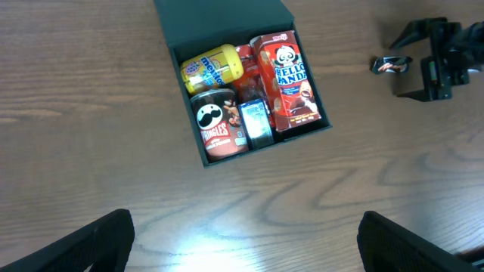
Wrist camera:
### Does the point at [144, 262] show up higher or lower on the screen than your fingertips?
lower

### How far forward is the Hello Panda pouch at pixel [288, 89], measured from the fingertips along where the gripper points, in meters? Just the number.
0.283

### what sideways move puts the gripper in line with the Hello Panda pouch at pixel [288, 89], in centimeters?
right 6.5

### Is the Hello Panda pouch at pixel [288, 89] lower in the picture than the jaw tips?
no

